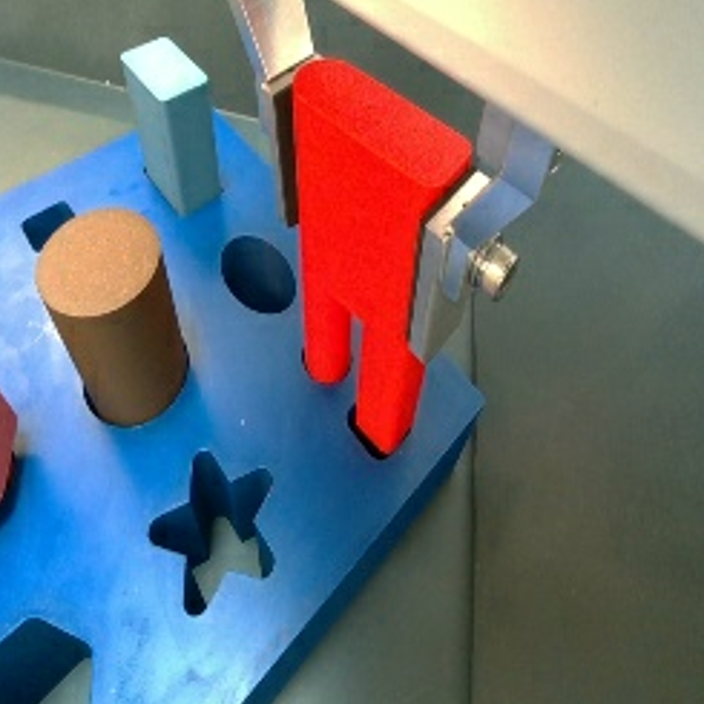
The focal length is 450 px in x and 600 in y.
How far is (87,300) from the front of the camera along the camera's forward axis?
0.463 feet

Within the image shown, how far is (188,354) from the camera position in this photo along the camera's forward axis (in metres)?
0.19

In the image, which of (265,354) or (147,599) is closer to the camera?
(147,599)

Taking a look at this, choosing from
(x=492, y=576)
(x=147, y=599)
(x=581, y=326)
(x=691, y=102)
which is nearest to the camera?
(x=691, y=102)

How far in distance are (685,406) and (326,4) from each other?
292mm

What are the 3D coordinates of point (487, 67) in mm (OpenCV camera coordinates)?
(23, -36, 75)

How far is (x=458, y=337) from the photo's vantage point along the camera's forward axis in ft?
0.92

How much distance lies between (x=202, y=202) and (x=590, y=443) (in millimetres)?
209

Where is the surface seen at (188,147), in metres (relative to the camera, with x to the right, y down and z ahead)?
(-0.080, -0.075, 0.217)

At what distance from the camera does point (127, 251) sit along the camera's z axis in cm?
15.3

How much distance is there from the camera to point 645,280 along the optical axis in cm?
21.0

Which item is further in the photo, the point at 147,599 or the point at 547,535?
the point at 547,535

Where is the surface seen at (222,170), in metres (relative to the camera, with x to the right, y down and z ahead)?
(-0.075, -0.079, 0.256)

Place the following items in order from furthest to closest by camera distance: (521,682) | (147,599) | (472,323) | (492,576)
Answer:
(472,323) → (492,576) → (521,682) → (147,599)

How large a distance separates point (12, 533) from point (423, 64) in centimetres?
32.3

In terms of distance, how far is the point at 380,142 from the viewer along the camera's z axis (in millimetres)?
110

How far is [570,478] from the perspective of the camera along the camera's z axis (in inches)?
7.63

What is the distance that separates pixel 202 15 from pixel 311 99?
0.927 ft

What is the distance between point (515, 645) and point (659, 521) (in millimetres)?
64

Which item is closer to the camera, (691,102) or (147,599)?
(691,102)

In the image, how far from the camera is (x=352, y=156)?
114mm

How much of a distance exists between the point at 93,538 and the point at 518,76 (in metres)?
0.17

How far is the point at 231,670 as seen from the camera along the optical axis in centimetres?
14.2
